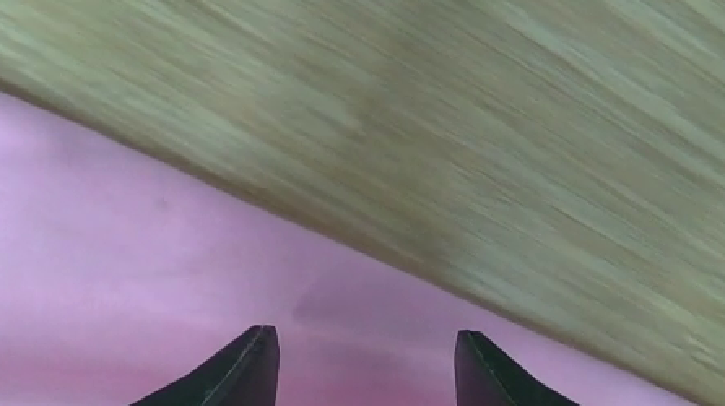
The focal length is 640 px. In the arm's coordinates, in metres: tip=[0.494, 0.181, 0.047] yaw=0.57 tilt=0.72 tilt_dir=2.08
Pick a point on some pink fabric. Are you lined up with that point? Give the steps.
Pink fabric: pixel (44, 273)
Where the gripper would land if it went straight down: (359, 316)
Error right in the picture: about -0.085 m
Error up in the picture: about 0.012 m
Picture right, in the arm's axes = (cos(yaw), sin(yaw)) = (cos(0.57), sin(0.57)) = (0.842, 0.540)
Picture up, in the arm's axes = (-sin(yaw), cos(yaw)) = (-0.540, 0.842)
Move = error right * picture right + error up * picture up = -0.085 * (0.842, 0.540) + 0.012 * (-0.540, 0.842) = (-0.078, -0.036) m
Goal = tip + move = (0.494, 0.181) + (-0.078, -0.036) = (0.416, 0.145) m
Distance to move = sqrt((-0.078)^2 + (-0.036)^2) = 0.086 m
Lined up (within 0.02 m)? 0.086 >= 0.02, so no
